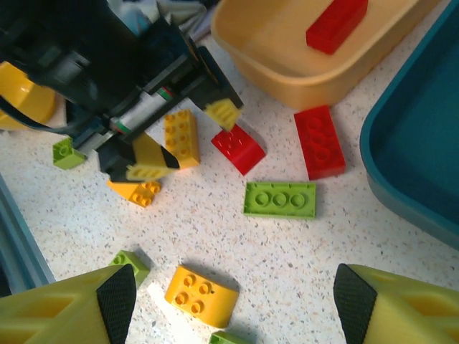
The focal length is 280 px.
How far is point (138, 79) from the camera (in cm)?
16.2
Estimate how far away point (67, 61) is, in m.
0.135
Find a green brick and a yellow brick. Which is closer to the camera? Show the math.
Green brick: pixel (268, 200), depth ≈ 25.6 cm
Yellow brick: pixel (181, 130), depth ≈ 30.5 cm
Comparison: 25.6 < 30.5
Closer: green brick
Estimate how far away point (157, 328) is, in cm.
25.5
